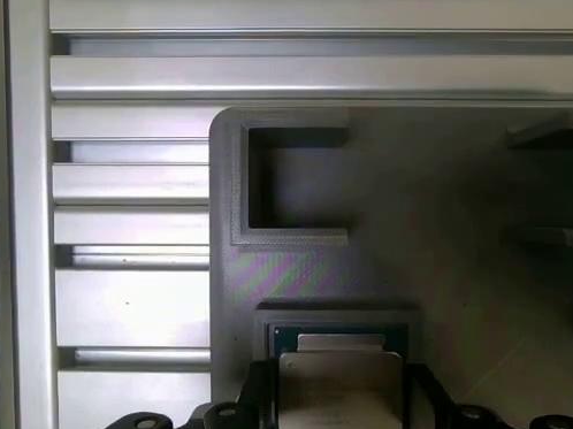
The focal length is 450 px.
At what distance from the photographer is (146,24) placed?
173 mm

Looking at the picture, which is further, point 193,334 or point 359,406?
point 193,334

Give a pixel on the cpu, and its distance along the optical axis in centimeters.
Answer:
(340,413), 14.6 centimeters

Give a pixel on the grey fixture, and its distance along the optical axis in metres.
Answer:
[420, 266], 0.160 metres

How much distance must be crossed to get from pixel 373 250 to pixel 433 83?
6.5 centimetres

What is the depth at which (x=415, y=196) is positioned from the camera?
0.161 metres

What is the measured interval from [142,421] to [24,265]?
0.107 metres

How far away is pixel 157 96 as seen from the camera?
17.3 cm

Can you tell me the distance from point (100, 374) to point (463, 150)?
160 mm

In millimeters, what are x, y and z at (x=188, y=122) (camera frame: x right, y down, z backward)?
(-36, -34, -171)

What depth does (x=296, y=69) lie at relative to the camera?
0.553ft

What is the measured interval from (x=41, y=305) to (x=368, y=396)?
12.7 cm

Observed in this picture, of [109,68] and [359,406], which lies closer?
[359,406]

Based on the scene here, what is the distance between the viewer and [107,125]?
173 millimetres

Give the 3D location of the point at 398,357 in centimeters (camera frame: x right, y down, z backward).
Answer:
(3.7, 4.7, -14.6)

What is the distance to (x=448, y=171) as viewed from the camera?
16.0cm

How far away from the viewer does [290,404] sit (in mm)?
148

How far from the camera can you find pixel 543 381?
15.9 centimetres
